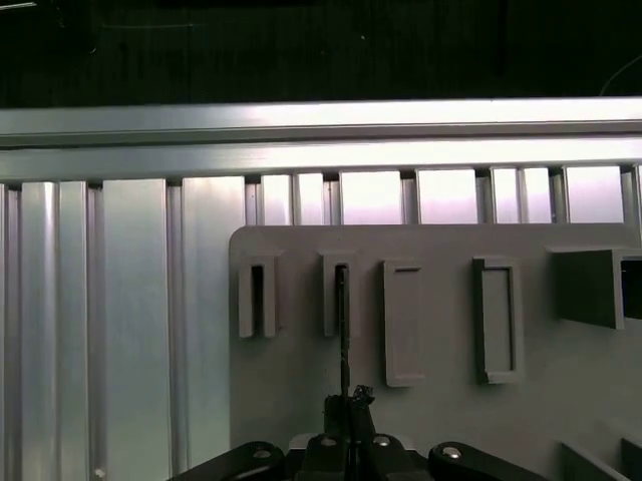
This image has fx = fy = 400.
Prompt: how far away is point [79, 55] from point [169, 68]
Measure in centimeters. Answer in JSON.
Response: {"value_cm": 23.2}

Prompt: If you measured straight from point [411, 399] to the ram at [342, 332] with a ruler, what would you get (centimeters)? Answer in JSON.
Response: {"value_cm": 5.4}

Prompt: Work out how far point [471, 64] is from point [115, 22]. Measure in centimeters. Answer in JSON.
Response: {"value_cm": 93.5}

